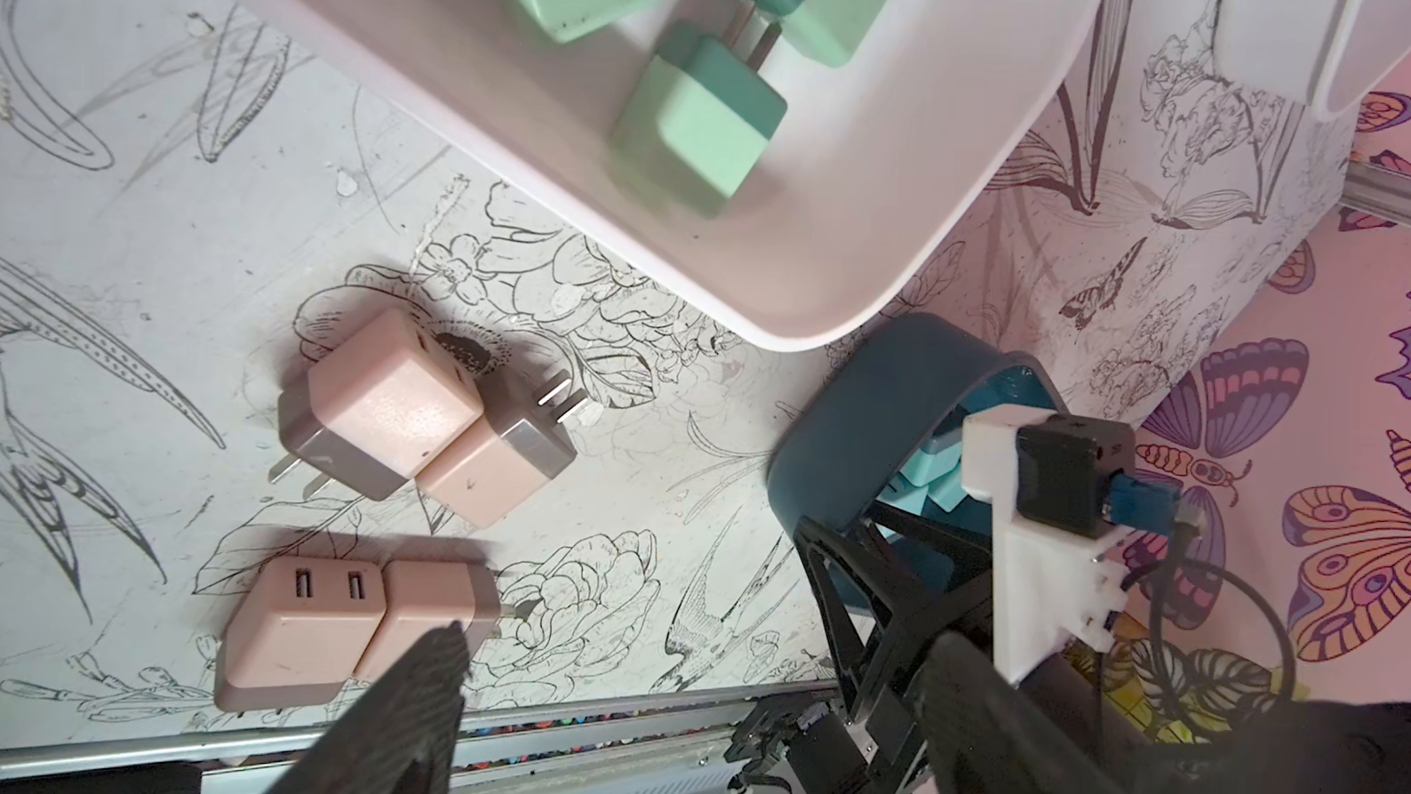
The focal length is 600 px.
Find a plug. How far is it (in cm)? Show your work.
Location: (308, 614)
Endpoints: (296, 705), (306, 558)
Apparent size = √((306 - 296)² + (705 - 558)²) = 147 px
True size ≈ 5.1 cm
Distance from the camera = focal length × true size / apparent size = 600 × 5.1 / 147 = 20.8 cm
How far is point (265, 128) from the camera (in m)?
0.15
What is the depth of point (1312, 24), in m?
0.31
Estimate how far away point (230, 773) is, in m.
0.26
